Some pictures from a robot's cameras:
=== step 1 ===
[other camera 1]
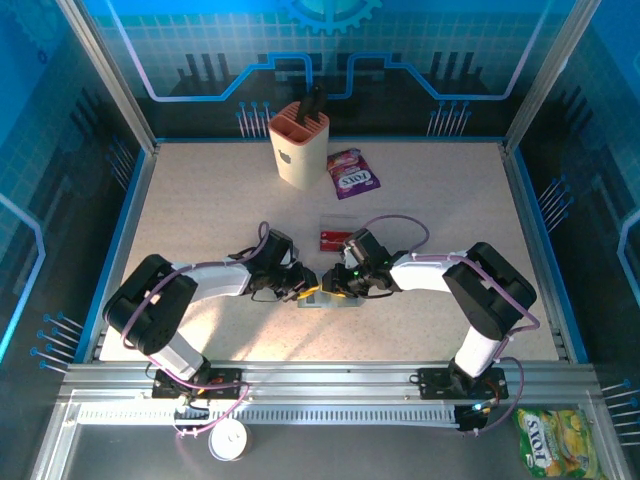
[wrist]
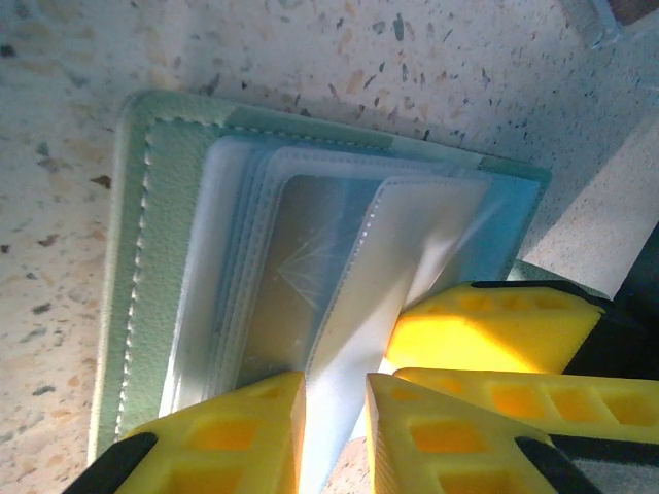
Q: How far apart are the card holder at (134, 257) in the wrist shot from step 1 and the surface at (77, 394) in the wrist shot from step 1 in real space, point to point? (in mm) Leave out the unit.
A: 29
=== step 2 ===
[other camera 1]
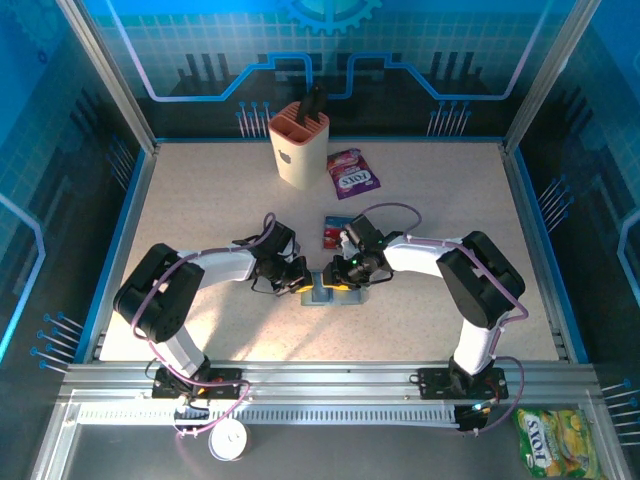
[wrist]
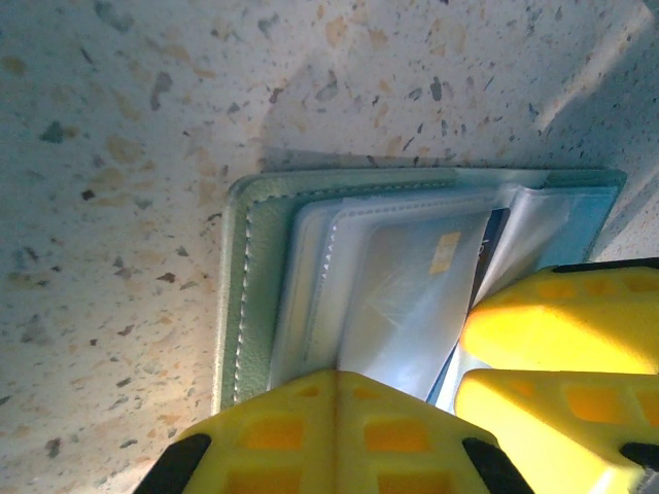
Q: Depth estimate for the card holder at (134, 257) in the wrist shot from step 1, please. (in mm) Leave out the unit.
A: 63
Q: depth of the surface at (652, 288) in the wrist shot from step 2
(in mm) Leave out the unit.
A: 116
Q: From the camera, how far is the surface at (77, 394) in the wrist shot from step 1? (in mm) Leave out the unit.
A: 70
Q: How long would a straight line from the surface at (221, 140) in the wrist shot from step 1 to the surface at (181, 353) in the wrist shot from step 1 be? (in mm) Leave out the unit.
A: 39
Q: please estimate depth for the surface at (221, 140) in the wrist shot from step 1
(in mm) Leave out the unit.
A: 61
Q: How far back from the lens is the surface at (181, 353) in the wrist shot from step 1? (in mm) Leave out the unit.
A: 73
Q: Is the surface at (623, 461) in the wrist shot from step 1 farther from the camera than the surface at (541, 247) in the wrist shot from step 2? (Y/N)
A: N
